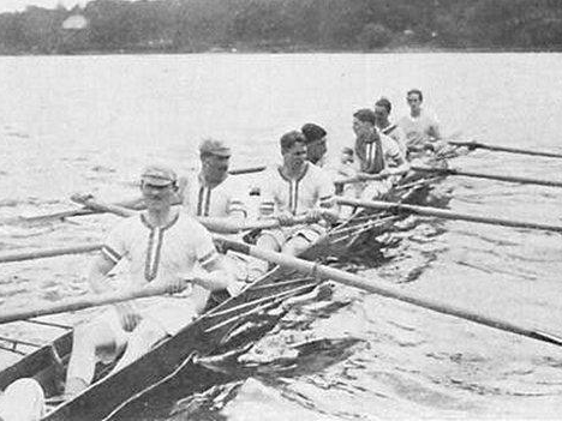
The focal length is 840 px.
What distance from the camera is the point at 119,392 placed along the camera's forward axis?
5275 millimetres

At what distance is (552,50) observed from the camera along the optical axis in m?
49.9

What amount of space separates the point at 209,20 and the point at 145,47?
27.0ft

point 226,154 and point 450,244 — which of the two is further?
point 450,244

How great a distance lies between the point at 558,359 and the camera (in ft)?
25.4

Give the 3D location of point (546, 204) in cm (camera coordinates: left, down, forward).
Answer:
(-483, -11, 1544)

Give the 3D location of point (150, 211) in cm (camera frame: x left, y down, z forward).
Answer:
(89, 1, 573)

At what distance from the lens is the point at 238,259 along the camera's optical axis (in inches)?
326

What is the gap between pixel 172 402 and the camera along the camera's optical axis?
242 inches

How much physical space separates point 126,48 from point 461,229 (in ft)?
187

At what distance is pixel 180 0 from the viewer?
61.7m

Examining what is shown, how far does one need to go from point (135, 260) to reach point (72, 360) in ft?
2.68

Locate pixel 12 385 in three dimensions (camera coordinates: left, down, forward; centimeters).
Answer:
(145, 95, 454)

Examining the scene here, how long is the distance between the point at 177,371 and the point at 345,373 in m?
1.80

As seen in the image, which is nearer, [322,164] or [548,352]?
[548,352]

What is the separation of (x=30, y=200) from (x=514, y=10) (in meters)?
32.4

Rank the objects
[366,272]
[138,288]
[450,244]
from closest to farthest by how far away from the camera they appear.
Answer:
[138,288], [366,272], [450,244]

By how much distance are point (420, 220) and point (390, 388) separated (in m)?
7.33

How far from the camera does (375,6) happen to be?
4817 centimetres

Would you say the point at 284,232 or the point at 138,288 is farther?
the point at 284,232

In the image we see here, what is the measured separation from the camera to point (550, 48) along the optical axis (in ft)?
158

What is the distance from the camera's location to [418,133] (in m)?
14.6

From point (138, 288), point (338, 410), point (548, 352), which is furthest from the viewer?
point (548, 352)
